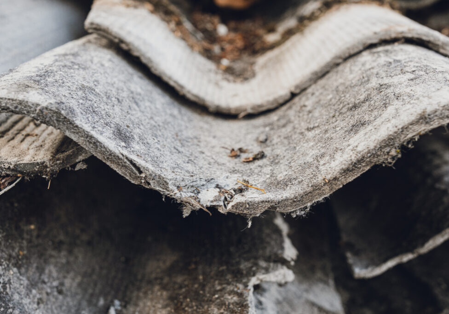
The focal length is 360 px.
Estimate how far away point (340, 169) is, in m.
0.142
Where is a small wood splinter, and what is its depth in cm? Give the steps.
Pixel: (251, 186)
Endpoints: (237, 180), (266, 192)
Apparent size = √((266 − 237)² + (192 − 180)²) = 31 px
True size ≈ 1.3 cm
Depth = focal length × true size / apparent size = 360 × 1.3 / 31 = 15.1 cm
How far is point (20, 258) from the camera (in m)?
0.167
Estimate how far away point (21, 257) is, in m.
0.168
